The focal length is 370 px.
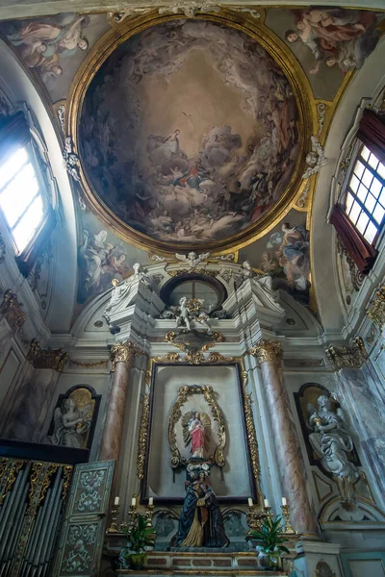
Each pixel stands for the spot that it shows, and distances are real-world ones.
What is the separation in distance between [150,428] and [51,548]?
3.70m

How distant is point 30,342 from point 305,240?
9.09m

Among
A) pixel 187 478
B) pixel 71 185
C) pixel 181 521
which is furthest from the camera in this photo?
pixel 71 185

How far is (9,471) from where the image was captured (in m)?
6.17

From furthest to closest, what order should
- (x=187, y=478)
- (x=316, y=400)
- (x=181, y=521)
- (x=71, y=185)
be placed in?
(x=71, y=185)
(x=316, y=400)
(x=187, y=478)
(x=181, y=521)

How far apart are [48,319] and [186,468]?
6.03m

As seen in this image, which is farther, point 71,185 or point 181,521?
point 71,185

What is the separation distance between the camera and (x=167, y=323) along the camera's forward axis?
1146 cm

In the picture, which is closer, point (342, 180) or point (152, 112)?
point (342, 180)

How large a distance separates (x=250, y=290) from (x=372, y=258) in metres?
3.58

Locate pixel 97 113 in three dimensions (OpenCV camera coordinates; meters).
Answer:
(-3.10, -5.70, 12.23)

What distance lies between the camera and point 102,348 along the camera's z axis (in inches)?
438

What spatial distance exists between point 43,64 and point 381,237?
9.49 meters

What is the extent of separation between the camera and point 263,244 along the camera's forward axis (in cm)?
1329

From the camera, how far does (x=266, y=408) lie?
30.6 ft

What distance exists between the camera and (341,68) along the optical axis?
10.1 metres

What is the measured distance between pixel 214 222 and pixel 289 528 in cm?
1008

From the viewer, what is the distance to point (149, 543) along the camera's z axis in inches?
235

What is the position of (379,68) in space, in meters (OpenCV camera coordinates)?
(4.67, -5.49, 9.34)

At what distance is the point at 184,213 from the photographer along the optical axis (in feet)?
46.9

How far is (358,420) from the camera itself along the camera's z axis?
9258 mm

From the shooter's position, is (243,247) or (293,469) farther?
(243,247)

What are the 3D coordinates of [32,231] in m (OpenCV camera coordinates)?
(-4.40, -1.57, 10.29)
